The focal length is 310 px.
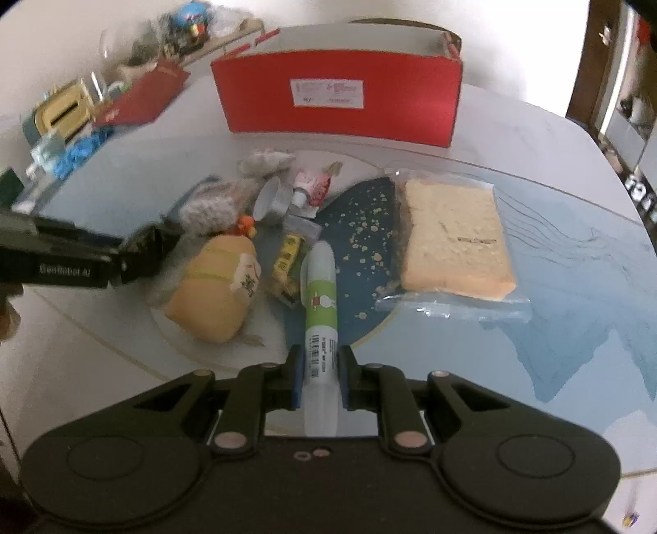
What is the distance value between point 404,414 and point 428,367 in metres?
0.118

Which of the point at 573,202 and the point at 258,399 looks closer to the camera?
the point at 258,399

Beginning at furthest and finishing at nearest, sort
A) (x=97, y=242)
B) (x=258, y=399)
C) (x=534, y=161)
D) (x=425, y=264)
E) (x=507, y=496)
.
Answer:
(x=534, y=161) → (x=97, y=242) → (x=425, y=264) → (x=258, y=399) → (x=507, y=496)

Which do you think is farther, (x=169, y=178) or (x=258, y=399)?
(x=169, y=178)

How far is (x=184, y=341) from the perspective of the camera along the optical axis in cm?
19.6

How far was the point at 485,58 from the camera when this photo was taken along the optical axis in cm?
79.2

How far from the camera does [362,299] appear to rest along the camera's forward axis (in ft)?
0.669

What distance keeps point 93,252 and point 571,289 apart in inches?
13.32

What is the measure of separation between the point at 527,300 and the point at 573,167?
257 mm

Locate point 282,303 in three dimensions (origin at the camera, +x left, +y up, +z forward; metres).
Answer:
(0.027, -0.016, 0.206)

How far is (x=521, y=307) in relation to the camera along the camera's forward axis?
186mm

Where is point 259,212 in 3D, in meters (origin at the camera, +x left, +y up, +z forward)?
(0.051, 0.055, 0.239)

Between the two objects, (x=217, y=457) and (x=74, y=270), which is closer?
(x=217, y=457)

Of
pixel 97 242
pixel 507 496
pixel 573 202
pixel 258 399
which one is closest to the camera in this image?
pixel 507 496

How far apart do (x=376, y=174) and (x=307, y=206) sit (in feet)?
0.273

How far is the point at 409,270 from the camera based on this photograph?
18.8 centimetres

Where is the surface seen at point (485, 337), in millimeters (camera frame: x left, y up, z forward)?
(-107, -37, 178)

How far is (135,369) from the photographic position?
0.187 meters

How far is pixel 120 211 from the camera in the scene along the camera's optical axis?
0.298 metres

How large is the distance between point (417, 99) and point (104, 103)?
703 mm

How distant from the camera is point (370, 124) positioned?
0.994 feet

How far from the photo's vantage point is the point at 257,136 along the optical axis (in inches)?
13.63

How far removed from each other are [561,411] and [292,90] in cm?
37.9
